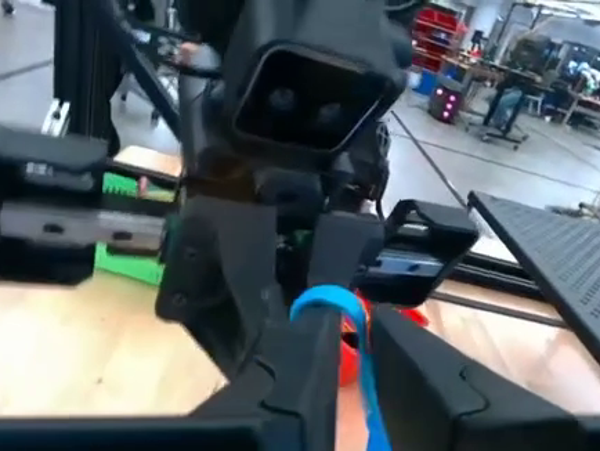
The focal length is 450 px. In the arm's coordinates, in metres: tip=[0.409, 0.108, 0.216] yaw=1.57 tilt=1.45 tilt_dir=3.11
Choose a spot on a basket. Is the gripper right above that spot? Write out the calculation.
Basket: at (136, 271)
Going straight down, the gripper lands: below the picture
Gap right in the picture ≈ -0.141 m
Gap up in the picture ≈ 0.303 m
Picture right, in the arm's axes = (cos(yaw), sin(yaw)) = (cos(1.57), sin(1.57)) = (0.001, 1.000)
Picture up, in the arm's axes = (-sin(yaw), cos(yaw)) = (-1.000, 0.001)
Move = gap right × picture right + gap up × picture up = -0.141 × (0.001, 1.000) + 0.303 × (-1.000, 0.001) = (-0.303, -0.141) m
New position = tip + move = (0.409, 0.108) + (-0.303, -0.141) = (0.106, -0.033) m
Distance to move = √((-0.303)² + (-0.141)²) = 0.334 m
Lined up (within 0.02 m)? 0.334 ≥ 0.02, so no
